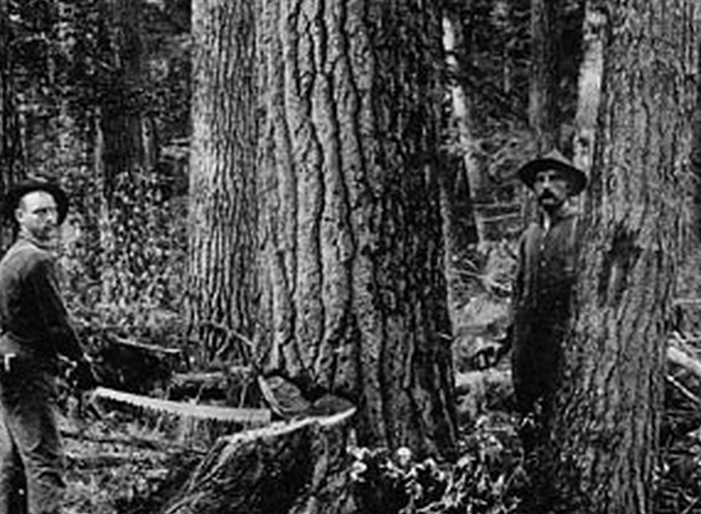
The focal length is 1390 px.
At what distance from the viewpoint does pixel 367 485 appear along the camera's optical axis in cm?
678

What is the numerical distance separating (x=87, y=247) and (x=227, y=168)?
3.62 m

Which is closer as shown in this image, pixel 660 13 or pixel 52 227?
pixel 660 13

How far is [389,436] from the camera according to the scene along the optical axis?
22.5 feet

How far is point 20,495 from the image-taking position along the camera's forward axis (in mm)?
7900

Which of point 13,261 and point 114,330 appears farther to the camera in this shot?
point 114,330

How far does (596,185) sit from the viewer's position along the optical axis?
6.94 meters

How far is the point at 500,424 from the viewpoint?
833 cm

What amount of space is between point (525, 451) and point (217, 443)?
168cm

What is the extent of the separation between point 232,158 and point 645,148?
17.3ft

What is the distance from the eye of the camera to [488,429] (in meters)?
7.69

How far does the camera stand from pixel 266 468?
6.74 m

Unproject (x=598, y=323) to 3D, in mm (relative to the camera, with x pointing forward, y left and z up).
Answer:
(6915, -1231, -328)

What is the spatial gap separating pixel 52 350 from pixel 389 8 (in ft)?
9.31

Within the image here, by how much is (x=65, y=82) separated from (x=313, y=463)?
518 inches

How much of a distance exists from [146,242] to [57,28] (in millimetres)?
7328

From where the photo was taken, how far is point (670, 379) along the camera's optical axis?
8.77m

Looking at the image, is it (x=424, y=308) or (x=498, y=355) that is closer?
(x=424, y=308)

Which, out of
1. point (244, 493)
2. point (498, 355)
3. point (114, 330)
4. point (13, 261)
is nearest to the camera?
point (244, 493)

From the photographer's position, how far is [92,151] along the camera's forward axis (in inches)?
832

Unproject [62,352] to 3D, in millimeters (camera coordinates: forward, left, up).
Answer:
(8013, 1647, -547)

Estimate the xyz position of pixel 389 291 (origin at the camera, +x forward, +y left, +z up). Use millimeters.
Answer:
(6887, -194, -169)

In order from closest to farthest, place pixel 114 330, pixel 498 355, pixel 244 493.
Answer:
pixel 244 493
pixel 498 355
pixel 114 330
